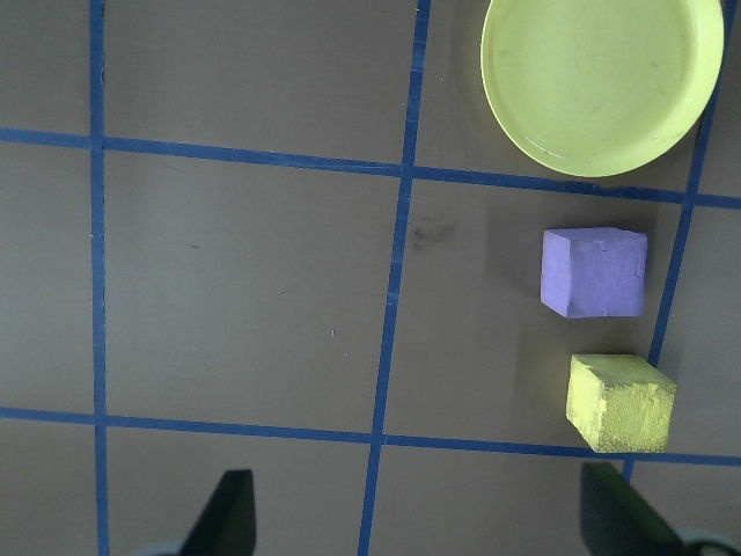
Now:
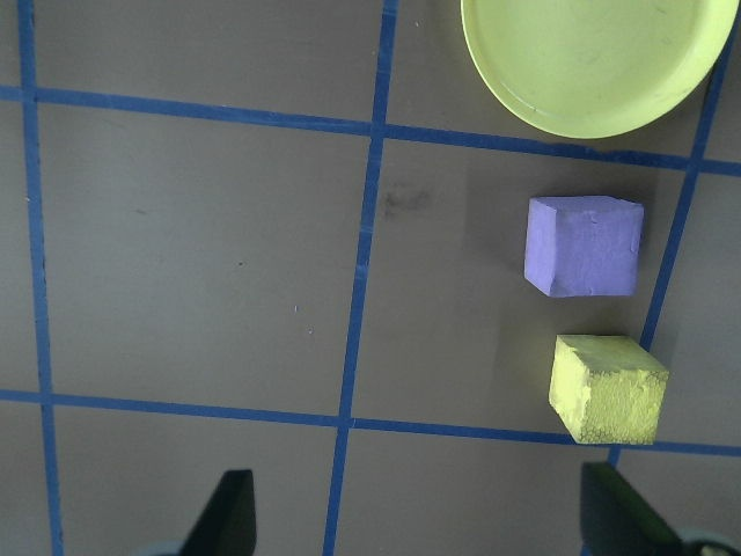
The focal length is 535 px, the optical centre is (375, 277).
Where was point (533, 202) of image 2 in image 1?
[547, 233]
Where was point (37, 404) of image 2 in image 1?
[91, 426]
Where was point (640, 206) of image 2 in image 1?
[644, 236]
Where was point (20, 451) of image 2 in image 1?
[72, 471]
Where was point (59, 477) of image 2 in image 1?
[108, 496]
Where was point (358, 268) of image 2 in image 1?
[389, 295]
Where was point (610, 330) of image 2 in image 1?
[620, 349]
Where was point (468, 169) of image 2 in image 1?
[488, 205]
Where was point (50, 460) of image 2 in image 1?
[100, 479]
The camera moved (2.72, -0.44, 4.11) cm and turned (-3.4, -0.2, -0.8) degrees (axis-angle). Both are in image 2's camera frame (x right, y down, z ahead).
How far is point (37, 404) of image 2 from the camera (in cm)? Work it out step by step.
Same point in image 1: (91, 426)
Lens distortion: small
Corrected for the turn = (91, 426) rotated by (3.4, 0.2, 0.8) degrees = (96, 388)
Parallax in x = 96 − 37 = 59 px
Pixels from centre = 96 − 375 = -279 px
Depth = (focal length × move right − pixels from centre × move ahead) / parallax = (535 × 2.72 − (-279) × 4.11) / 59 = (1455.2 − (-1146.69)) / 59 = 2601.89 / 59 = 44.1 cm
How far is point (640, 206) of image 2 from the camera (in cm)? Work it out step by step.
Same point in image 1: (644, 236)
Lens distortion: small
Corrected for the turn = (644, 236) rotated by (3.4, 0.2, 0.8) degrees = (649, 208)
Parallax in x = 649 − 640 = 9 px, too small to triangulate
Depth by eye ≈ 34.8 cm
